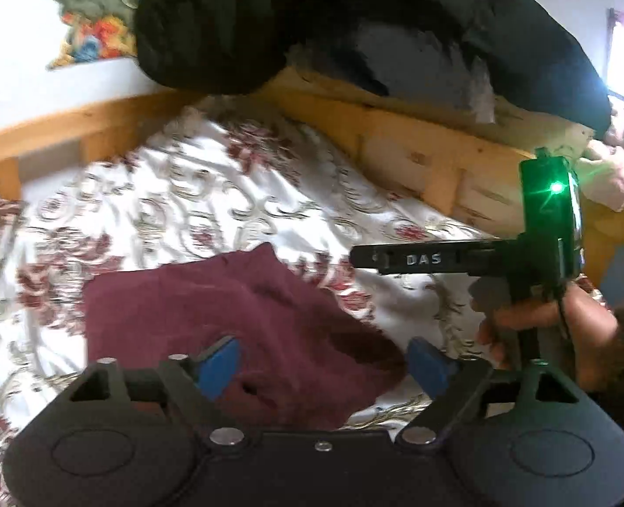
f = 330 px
Q: Which is further into the scene, the point at x=306, y=218 or the point at x=392, y=420?
A: The point at x=306, y=218.
Q: Who's farther from the camera here, the black padded coat at x=363, y=18 or the point at x=158, y=393?
A: The black padded coat at x=363, y=18.
Q: Tell me the distance between the point at x=306, y=218 and the black padded coat at x=363, y=18.
A: Approx. 29.1 cm.
Q: how far between the point at x=392, y=420 and the point at x=420, y=129
A: Approx. 40.0 cm.
Q: Check whether the distance from the camera to the point at x=359, y=333 exceeds 60 cm.
A: No.
